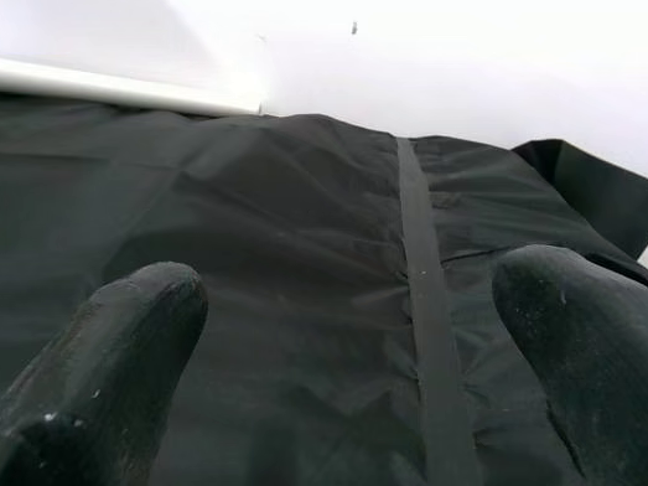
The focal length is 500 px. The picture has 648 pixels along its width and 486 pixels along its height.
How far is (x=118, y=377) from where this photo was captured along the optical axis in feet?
0.21

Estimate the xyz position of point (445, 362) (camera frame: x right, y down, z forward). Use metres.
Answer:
(0.049, 0.048, 0.206)

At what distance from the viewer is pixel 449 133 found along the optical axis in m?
0.56

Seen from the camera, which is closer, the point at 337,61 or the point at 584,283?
the point at 584,283

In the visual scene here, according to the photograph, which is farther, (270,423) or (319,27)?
(319,27)

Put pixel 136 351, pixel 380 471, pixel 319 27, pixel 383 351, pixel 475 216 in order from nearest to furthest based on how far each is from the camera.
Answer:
pixel 136 351, pixel 380 471, pixel 383 351, pixel 475 216, pixel 319 27

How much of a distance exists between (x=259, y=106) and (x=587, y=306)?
1.702 ft

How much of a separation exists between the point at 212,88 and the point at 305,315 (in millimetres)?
420

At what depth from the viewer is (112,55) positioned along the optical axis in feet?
1.83

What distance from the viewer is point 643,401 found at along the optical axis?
65 millimetres

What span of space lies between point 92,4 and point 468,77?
0.43 metres

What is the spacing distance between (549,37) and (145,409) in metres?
0.56

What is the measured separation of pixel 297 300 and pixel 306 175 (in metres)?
0.16

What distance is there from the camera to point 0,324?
0.19 meters

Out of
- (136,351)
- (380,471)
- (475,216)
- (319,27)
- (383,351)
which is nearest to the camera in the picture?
(136,351)

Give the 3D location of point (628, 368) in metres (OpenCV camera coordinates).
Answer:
(0.040, 0.017, 0.067)

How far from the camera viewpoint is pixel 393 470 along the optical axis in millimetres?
159

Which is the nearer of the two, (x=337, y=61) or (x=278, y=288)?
(x=278, y=288)

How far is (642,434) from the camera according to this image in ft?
0.21

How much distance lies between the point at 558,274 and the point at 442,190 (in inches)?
12.81

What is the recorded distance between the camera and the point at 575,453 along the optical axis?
0.08m

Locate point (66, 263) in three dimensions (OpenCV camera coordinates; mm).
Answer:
(-120, 9, 228)

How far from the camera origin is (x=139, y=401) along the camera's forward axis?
0.07 m
